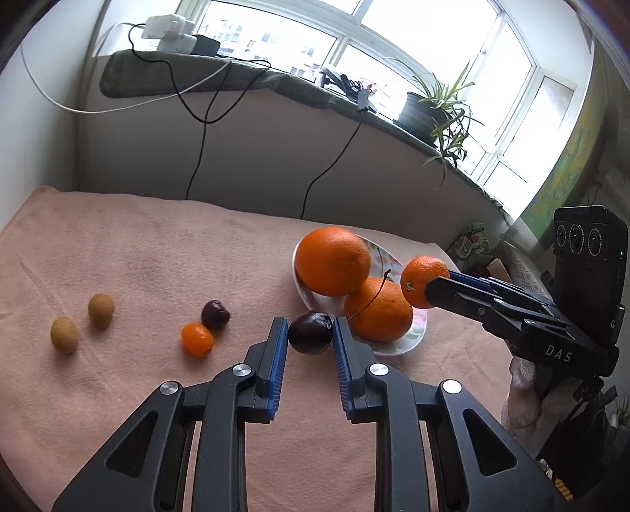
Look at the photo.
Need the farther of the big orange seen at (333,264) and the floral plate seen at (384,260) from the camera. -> The floral plate
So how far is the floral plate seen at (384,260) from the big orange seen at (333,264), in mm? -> 161 mm
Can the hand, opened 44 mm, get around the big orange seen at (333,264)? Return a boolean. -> False
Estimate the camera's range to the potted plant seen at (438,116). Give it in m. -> 0.440 m
